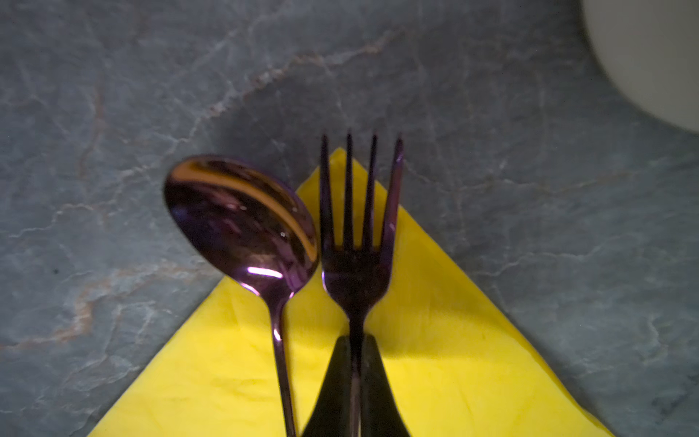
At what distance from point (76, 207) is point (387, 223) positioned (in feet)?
0.359

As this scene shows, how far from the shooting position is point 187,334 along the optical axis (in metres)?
0.101

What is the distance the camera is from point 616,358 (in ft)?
0.304

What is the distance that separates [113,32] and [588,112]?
131 millimetres

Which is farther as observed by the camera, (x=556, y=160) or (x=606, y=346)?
(x=606, y=346)

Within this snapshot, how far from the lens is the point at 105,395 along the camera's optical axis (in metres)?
0.123

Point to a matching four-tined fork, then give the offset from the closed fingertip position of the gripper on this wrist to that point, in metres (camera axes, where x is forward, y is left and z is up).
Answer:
(355, 265), offset (-0.017, -0.002, 0.034)

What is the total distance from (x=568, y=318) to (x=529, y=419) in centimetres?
4.6

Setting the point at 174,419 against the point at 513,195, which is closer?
the point at 513,195

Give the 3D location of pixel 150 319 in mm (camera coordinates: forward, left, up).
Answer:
(103, 85, -43)

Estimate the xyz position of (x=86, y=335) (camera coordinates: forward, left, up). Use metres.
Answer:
(0.109, 0.119, -0.052)

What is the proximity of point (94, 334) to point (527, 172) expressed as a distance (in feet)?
0.592

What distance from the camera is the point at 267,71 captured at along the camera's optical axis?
67mm

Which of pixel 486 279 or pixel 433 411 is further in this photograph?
pixel 433 411

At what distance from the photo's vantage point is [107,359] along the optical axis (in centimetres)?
11.3

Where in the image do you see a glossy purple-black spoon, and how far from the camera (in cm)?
[242, 223], 5.9 cm

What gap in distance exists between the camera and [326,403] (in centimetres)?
6.2

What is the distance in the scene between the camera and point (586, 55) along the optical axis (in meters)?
0.061

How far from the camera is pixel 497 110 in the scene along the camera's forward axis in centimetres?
6.7
